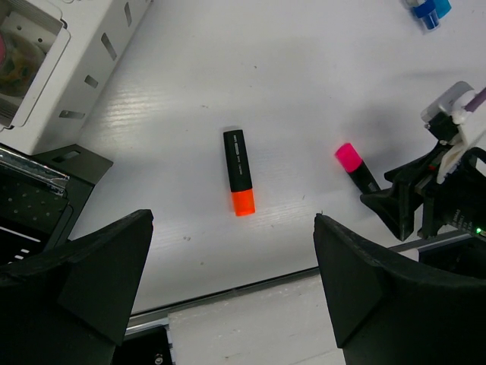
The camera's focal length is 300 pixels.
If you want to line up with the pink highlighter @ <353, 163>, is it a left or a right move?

Right

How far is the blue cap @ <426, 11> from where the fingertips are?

41.9 centimeters

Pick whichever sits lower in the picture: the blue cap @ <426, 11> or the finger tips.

The finger tips

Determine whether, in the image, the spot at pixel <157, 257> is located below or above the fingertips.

Below

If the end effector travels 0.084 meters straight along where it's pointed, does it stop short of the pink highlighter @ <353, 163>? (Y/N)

Y

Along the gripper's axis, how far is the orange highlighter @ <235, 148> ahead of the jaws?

17.5 centimeters

